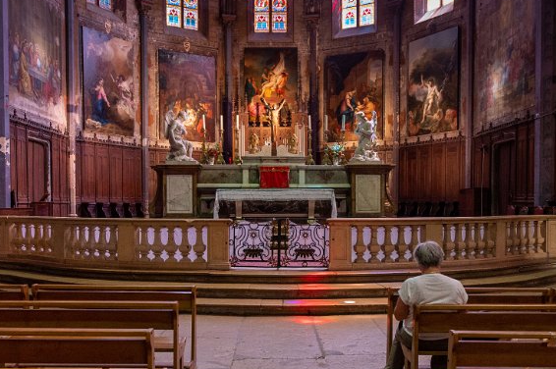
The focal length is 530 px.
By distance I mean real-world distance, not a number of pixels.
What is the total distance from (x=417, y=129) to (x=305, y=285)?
17.6 metres

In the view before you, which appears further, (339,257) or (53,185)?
(53,185)

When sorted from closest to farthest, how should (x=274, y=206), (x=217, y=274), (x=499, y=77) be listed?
1. (x=217, y=274)
2. (x=274, y=206)
3. (x=499, y=77)

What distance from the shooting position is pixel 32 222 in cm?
1020

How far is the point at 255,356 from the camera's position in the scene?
543cm

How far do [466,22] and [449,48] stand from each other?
1.26m

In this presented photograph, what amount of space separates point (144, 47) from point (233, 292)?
1934cm

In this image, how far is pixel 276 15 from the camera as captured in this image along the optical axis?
91.0ft

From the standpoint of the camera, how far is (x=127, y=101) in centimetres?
2399

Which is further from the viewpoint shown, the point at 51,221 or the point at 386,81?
the point at 386,81

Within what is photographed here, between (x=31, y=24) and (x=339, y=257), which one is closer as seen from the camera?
(x=339, y=257)

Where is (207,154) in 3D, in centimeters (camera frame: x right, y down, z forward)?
(-264, -112, 1988)

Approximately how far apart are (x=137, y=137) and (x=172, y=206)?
8984 mm

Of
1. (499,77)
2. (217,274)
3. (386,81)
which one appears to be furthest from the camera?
(386,81)

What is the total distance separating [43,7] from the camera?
19.4 metres

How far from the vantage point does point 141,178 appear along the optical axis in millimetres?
24616

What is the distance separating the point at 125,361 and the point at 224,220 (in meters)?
5.34

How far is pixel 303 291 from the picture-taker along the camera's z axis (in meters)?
7.95

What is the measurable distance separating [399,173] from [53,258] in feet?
60.7

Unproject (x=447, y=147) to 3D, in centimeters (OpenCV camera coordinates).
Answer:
(728, -158, 2278)

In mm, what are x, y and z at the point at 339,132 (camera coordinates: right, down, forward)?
(3047, -2559, 26312)

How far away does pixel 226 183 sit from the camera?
17498 millimetres

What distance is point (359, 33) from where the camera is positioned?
86.4 feet
